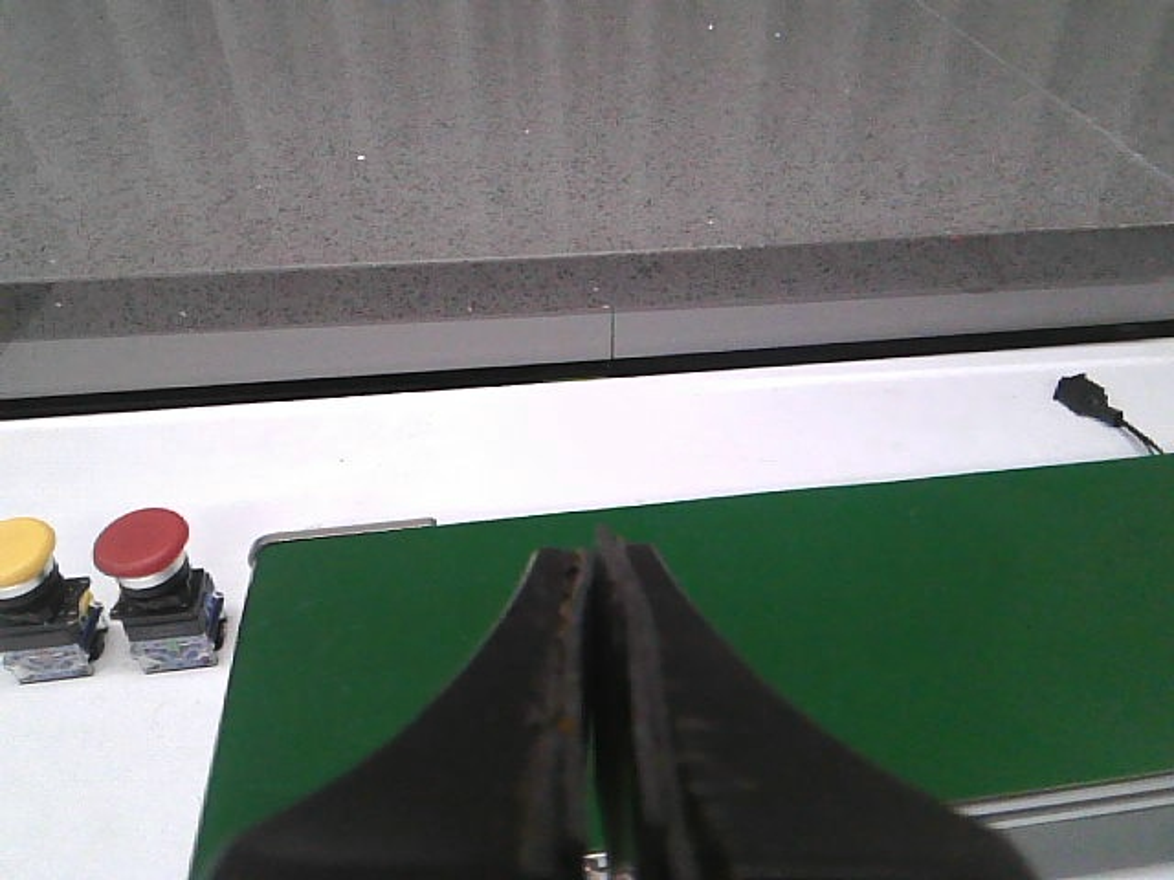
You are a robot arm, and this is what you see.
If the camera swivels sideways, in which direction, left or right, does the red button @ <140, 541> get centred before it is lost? Left
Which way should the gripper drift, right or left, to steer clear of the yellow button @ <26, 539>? Right
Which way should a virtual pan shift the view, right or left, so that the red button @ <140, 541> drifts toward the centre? Left
